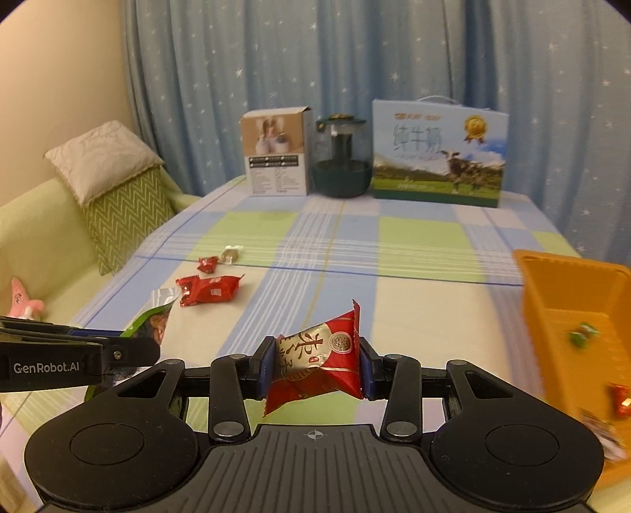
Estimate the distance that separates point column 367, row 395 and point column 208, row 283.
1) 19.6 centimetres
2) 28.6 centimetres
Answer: 2) 28.6 centimetres
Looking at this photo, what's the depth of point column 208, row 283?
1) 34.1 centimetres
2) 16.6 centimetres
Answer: 1) 34.1 centimetres
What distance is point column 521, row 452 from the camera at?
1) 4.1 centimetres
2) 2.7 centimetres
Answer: 1) 4.1 centimetres
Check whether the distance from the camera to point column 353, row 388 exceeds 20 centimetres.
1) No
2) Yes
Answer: 1) No
